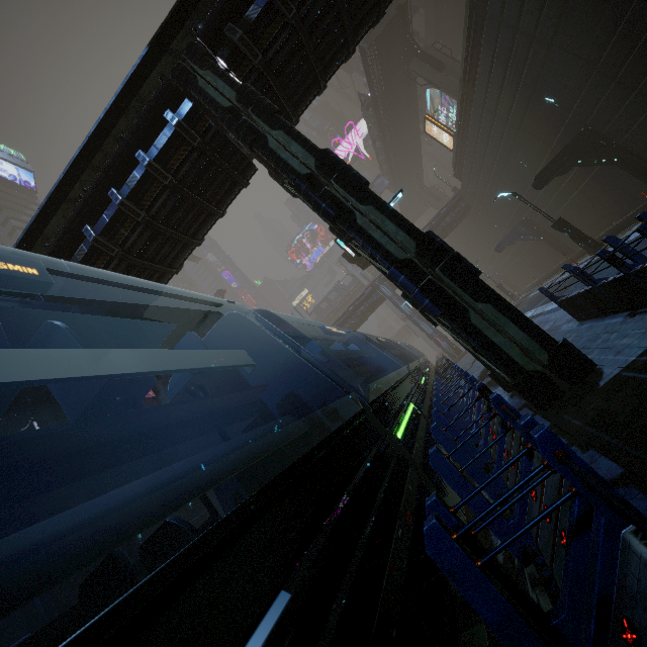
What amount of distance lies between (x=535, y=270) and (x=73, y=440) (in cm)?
4300

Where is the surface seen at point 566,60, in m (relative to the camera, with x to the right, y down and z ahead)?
(11.41, -12.36, 15.19)

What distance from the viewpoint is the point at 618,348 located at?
17.7ft

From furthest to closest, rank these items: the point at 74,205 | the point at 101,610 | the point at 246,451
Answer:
1. the point at 74,205
2. the point at 246,451
3. the point at 101,610

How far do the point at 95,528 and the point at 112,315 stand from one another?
3.20 meters

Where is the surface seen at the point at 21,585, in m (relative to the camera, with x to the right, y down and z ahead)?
(-1.03, 0.90, 1.10)

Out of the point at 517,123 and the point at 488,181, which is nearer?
the point at 517,123

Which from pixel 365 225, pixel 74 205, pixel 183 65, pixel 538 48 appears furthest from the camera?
pixel 538 48

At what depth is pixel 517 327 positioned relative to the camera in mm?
5648

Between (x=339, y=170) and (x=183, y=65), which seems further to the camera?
(x=183, y=65)

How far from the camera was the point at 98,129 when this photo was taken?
343 inches

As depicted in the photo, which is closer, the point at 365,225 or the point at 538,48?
the point at 365,225

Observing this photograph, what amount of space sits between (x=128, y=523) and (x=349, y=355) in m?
6.80

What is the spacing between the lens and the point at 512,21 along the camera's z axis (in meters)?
15.4

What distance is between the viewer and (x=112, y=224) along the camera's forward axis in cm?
941

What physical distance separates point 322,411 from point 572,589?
3.13m

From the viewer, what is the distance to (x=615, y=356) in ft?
17.1

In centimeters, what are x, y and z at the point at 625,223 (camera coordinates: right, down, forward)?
(1584, -523, 1698)

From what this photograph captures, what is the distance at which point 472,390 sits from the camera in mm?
7586

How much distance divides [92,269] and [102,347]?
7.06m

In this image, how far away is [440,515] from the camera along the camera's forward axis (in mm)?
2182

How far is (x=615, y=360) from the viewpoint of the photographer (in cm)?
511

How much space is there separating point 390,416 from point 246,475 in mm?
2538
